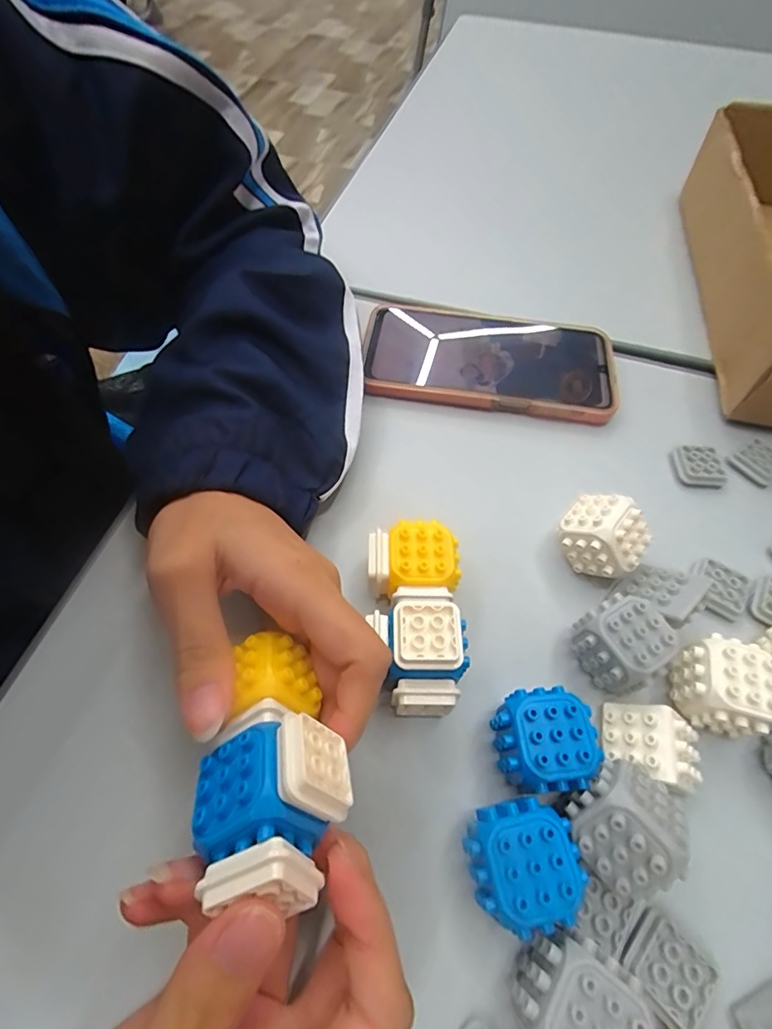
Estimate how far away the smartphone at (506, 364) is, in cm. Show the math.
Edge pixels: (363, 346), (616, 381)
True span parallel to the image plane ≈ 17.5 cm
Span in the image = sqrt((616 - 363)^2 + (381 - 346)^2) = 255 px
Focal length ≈ 470 px
Distance from the camera = focal length * true span / span in the image = 470 * 17.5 / 255 = 32.3 cm
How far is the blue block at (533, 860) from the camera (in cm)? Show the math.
Edge pixels: (508, 800), (549, 934)
True span parallel to the image plane ≈ 5.2 cm
Span in the image = sqrt((549 - 508)^2 + (934 - 800)^2) = 140 px
Distance from the camera = focal length * true span / span in the image = 470 * 5.2 / 140 = 17.5 cm
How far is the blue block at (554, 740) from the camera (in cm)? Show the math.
Edge pixels: (492, 741), (599, 741)
True span parallel to the image plane ≈ 4.4 cm
Span in the image = 599 - 492 = 107 px
Distance from the camera = focal length * true span / span in the image = 470 * 4.4 / 107 = 19.3 cm
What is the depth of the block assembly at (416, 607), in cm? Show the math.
Edge pixels: (406, 519), (425, 717)
True span parallel to the image plane ≈ 9.2 cm
Span in the image = sqrt((425 - 406)^2 + (717 - 519)^2) = 199 px
Distance from the camera = focal length * true span / span in the image = 470 * 9.2 / 199 = 21.7 cm
